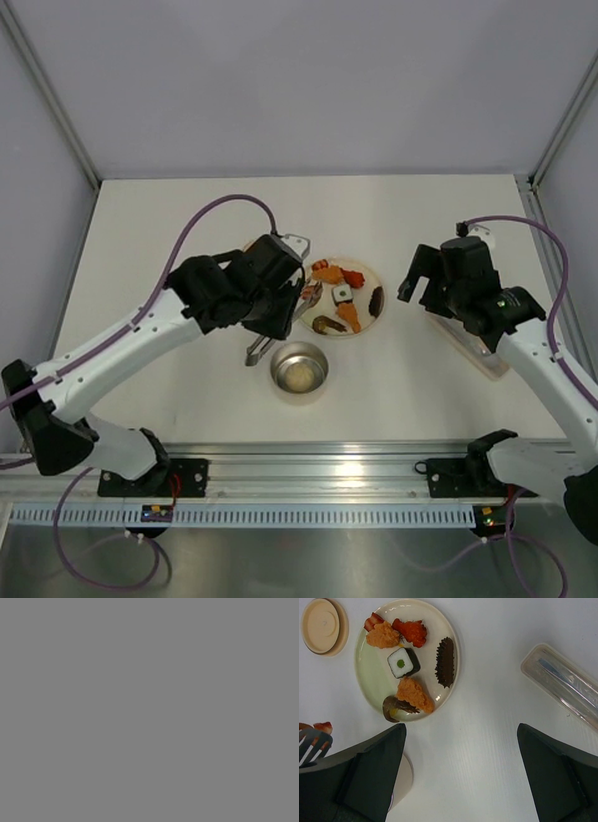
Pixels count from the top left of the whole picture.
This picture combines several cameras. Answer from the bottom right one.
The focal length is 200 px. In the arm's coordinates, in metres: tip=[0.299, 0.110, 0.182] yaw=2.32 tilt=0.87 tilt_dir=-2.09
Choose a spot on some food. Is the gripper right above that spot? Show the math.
Food: at (403, 662)
Spot straight below the gripper: (498, 709)
Error right in the image: about -0.147 m
Error up in the image: about 0.075 m
Image right, in the arm's axes = (cos(yaw), sin(yaw)) = (cos(2.32), sin(2.32)) = (-0.681, 0.732)
Image up, in the arm's axes = (-sin(yaw), cos(yaw)) = (-0.732, -0.681)
Move = error right * image right + error up * image up = -0.147 * (-0.681, 0.732) + 0.075 * (-0.732, -0.681) = (0.045, -0.159) m
Target = tip + move = (0.299, 0.110) + (0.045, -0.159) = (0.344, -0.049) m
Distance to move = sqrt(0.045^2 + (-0.159)^2) = 0.165 m
Lined up (within 0.02 m)? 0.165 >= 0.02, so no
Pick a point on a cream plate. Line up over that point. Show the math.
Cream plate: at (365, 682)
Spot straight below the gripper: (498, 709)
Error right in the image: about -0.250 m
Error up in the image: about 0.047 m
Image right, in the arm's axes = (cos(yaw), sin(yaw)) = (cos(2.32), sin(2.32)) = (-0.681, 0.732)
Image up, in the arm's axes = (-sin(yaw), cos(yaw)) = (-0.732, -0.681)
Move = error right * image right + error up * image up = -0.250 * (-0.681, 0.732) + 0.047 * (-0.732, -0.681) = (0.136, -0.215) m
Target = tip + move = (0.299, 0.110) + (0.136, -0.215) = (0.435, -0.105) m
Distance to move = sqrt(0.136^2 + (-0.215)^2) = 0.254 m
Lined up before moving (within 0.02 m)? 0.254 >= 0.02, so no
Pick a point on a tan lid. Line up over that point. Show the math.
Tan lid: at (322, 625)
Spot straight below the gripper: (498, 709)
Error right in the image: about -0.348 m
Error up in the image: about 0.164 m
Image right, in the arm's axes = (cos(yaw), sin(yaw)) = (cos(2.32), sin(2.32)) = (-0.681, 0.732)
Image up, in the arm's axes = (-sin(yaw), cos(yaw)) = (-0.732, -0.681)
Move = error right * image right + error up * image up = -0.348 * (-0.681, 0.732) + 0.164 * (-0.732, -0.681) = (0.117, -0.366) m
Target = tip + move = (0.299, 0.110) + (0.117, -0.366) = (0.416, -0.256) m
Distance to move = sqrt(0.117^2 + (-0.366)^2) = 0.384 m
Lined up before moving (within 0.02 m)? 0.384 >= 0.02, so no
